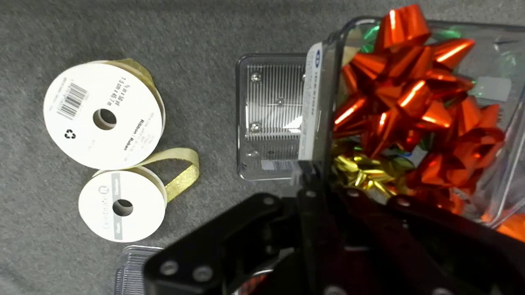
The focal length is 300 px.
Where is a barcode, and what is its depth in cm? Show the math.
Position in the image: (75, 94)
Edges: (63, 115), (79, 86)
Apparent size = sqrt((79 - 63)^2 + (115 - 86)^2) = 33 px
True size: about 3.0 cm
Depth = focal length * true size / apparent size = 300 * 3.0 / 33 = 27.3 cm
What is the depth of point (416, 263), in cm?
7.9
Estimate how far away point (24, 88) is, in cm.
27.0
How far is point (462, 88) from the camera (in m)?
0.141
